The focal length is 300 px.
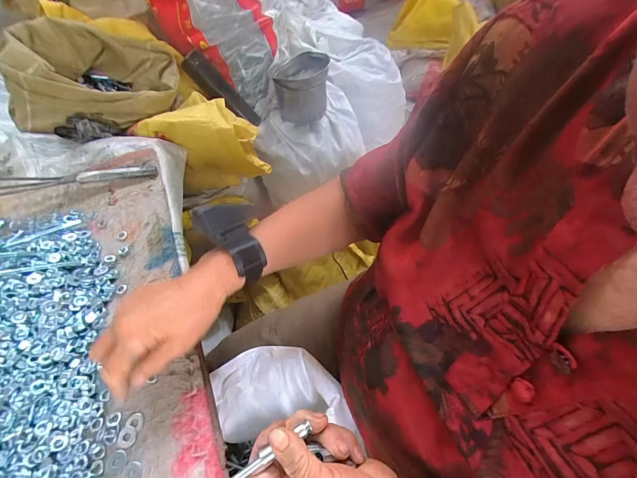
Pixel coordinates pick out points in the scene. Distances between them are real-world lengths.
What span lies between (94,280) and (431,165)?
16.79 inches

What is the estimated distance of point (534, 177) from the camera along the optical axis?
0.616ft

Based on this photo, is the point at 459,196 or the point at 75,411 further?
the point at 75,411

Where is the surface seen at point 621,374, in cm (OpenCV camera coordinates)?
(14.8, 6.6, 14.8)

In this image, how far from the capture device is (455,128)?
238 mm

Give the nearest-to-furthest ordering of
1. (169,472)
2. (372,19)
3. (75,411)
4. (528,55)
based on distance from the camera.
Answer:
(528,55)
(169,472)
(75,411)
(372,19)

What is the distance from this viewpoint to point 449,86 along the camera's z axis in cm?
23.5

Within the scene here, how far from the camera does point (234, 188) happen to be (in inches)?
30.22

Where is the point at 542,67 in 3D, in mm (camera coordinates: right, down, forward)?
(137, -104, 187)

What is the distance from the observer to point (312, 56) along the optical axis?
805 millimetres

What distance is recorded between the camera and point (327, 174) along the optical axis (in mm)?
814

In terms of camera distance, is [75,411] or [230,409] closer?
[75,411]

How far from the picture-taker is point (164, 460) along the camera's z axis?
0.289 metres

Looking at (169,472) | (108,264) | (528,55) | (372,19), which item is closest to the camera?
(528,55)

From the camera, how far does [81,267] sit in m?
0.408

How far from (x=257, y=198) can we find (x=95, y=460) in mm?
649

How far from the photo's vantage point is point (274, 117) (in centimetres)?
86.1

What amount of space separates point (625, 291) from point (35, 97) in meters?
0.809

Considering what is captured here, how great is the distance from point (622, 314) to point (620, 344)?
0.015 m

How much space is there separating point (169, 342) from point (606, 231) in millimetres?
321

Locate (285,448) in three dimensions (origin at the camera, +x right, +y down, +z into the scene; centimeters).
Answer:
(-2.6, 16.8, 23.9)

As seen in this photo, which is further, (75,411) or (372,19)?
(372,19)

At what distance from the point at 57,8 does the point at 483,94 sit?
0.880 metres
